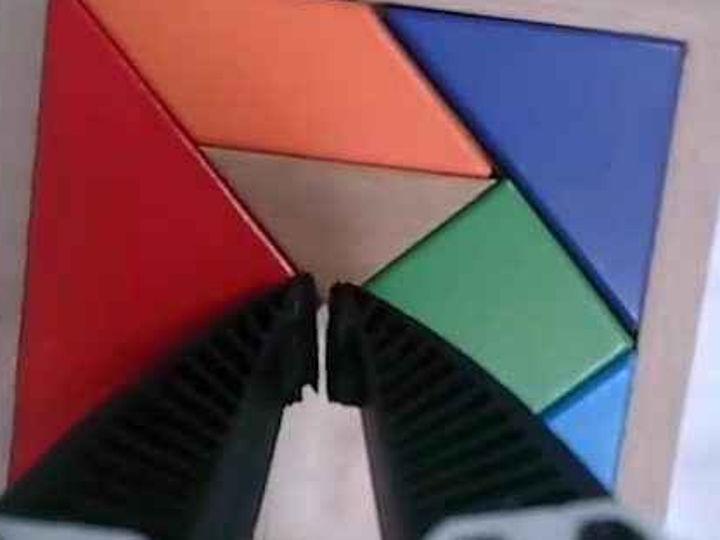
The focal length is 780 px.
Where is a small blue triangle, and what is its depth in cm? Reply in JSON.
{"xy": [589, 419], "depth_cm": 13.1}
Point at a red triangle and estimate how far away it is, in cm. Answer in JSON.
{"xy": [144, 243], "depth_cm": 12.9}
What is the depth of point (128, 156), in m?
0.13
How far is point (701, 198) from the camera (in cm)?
12.6
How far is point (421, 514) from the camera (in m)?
0.08
